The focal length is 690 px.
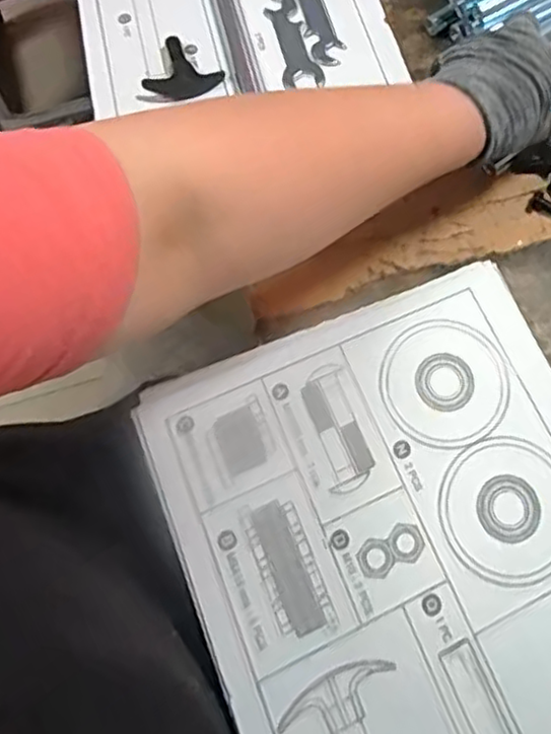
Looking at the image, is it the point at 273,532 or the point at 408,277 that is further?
the point at 408,277

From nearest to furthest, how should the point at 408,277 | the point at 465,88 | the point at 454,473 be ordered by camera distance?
the point at 465,88 < the point at 454,473 < the point at 408,277

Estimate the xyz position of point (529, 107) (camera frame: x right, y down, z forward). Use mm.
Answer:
(147, -148, 363)

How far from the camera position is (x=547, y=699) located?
36.0 centimetres

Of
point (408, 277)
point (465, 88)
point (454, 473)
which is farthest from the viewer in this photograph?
point (408, 277)

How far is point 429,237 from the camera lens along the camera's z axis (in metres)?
0.435

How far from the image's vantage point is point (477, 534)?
1.241 feet

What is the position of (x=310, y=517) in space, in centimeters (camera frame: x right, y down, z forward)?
(2.0, 7.5, 38.4)

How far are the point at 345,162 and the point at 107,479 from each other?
0.862 feet

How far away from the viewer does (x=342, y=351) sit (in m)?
0.405

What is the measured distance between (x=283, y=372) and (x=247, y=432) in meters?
0.038

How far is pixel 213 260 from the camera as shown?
0.946ft

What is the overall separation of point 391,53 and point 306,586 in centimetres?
36.3

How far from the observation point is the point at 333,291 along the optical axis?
431 mm

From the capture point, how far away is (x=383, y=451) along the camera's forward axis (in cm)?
39.1

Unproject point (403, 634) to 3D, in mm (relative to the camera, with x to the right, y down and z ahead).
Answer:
(65, 128, 370)

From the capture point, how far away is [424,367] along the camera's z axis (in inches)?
15.73

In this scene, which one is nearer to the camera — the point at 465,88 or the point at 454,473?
the point at 465,88

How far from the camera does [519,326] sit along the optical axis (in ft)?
1.353

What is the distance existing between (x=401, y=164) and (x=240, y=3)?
0.857 feet

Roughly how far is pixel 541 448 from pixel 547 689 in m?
0.113

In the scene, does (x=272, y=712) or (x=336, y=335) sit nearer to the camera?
(x=272, y=712)

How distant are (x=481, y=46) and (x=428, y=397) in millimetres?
212
